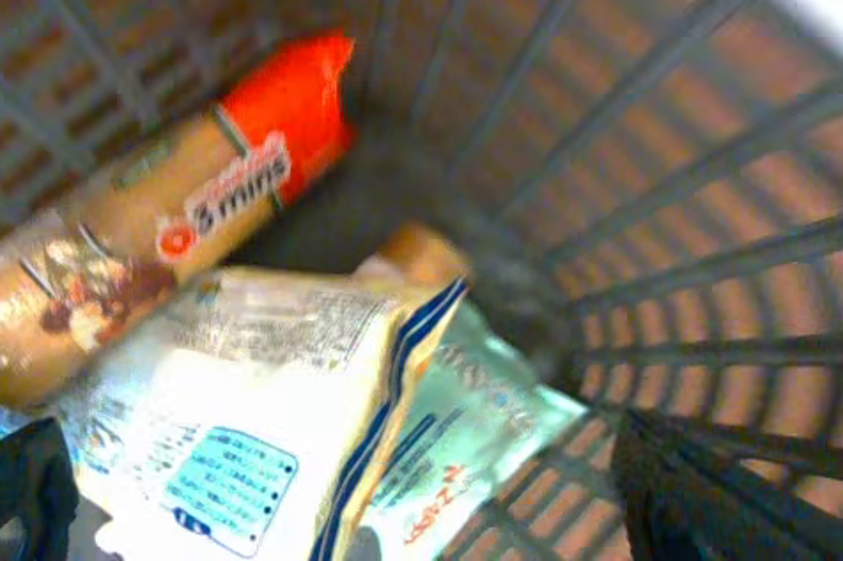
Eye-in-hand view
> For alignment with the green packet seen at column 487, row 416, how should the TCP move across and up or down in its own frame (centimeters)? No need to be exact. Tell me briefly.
Go 7cm to the right and 12cm down.
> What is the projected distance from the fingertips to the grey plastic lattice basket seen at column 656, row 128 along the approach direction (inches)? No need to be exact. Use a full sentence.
Looking down the gripper's axis, the fingertips are behind the grey plastic lattice basket seen at column 656, row 128 by 4in.
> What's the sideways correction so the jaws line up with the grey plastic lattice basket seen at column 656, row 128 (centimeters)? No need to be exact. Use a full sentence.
Centering the tool tip on the grey plastic lattice basket seen at column 656, row 128 calls for a sideways translation of 10cm to the right.
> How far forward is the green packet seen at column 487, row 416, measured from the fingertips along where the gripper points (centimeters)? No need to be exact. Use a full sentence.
Ignoring sideways offset, the green packet seen at column 487, row 416 is ahead of the fingertips along the approach axis by 13cm.
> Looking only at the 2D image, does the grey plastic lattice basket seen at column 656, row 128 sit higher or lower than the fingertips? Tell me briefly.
In the 2D image, the grey plastic lattice basket seen at column 656, row 128 appears higher than the fingertips.
